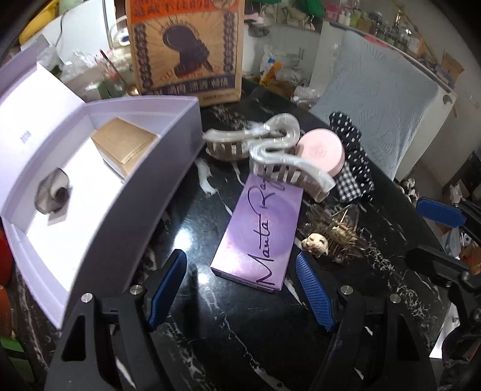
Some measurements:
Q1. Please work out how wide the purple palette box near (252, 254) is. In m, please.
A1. 0.049 meters

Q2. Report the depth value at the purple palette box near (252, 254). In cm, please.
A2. 12.3 centimeters

